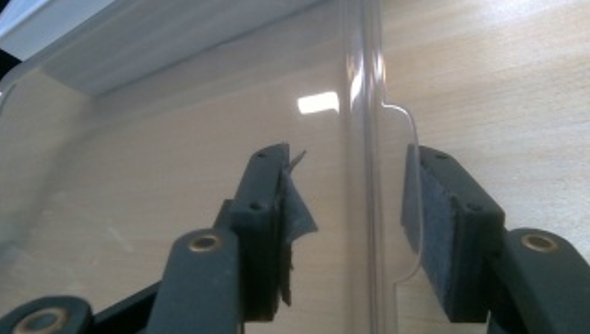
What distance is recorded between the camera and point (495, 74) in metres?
0.140

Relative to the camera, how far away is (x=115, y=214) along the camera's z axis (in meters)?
0.239

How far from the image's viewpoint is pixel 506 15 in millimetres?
147

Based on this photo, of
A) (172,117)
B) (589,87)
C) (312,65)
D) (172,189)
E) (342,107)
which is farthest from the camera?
(172,117)

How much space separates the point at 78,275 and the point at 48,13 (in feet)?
0.504

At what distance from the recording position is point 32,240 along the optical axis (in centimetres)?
28.6

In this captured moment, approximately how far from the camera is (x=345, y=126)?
16.0 centimetres

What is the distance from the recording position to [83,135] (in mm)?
310

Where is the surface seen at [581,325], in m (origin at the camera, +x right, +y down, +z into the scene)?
(0.036, 0.020, 0.049)

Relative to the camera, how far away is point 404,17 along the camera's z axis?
0.178 metres

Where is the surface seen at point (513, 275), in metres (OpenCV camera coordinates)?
(0.034, 0.017, 0.061)

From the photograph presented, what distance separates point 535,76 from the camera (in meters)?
0.131

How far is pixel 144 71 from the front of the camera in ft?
0.911

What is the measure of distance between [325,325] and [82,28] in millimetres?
229

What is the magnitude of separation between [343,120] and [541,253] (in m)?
0.107

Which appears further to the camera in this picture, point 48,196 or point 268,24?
point 48,196

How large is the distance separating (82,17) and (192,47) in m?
0.065

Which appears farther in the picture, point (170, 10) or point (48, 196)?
point (48, 196)

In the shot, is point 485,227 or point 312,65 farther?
point 312,65

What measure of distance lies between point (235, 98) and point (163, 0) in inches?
2.62

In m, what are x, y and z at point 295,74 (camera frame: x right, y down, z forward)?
(0.001, -0.044, 0.192)

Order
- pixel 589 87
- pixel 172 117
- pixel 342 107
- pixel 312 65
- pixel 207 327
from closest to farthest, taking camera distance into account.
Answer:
pixel 207 327 < pixel 589 87 < pixel 342 107 < pixel 312 65 < pixel 172 117
